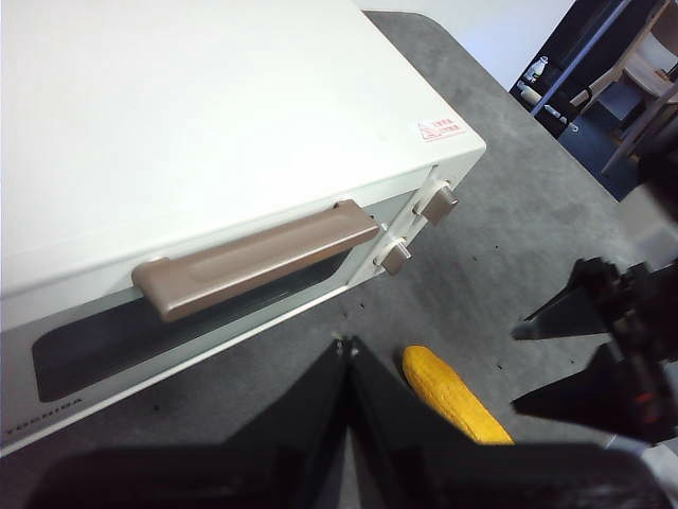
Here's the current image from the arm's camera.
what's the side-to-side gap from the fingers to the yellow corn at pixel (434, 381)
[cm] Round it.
Right 8 centimeters.

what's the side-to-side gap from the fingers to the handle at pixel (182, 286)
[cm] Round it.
Left 7 centimeters.

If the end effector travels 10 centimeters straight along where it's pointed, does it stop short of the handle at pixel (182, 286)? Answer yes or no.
No.

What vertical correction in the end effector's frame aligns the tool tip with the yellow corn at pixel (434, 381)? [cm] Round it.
Down 19 centimeters.

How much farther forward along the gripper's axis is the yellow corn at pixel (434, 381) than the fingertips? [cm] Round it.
About 25 centimeters.

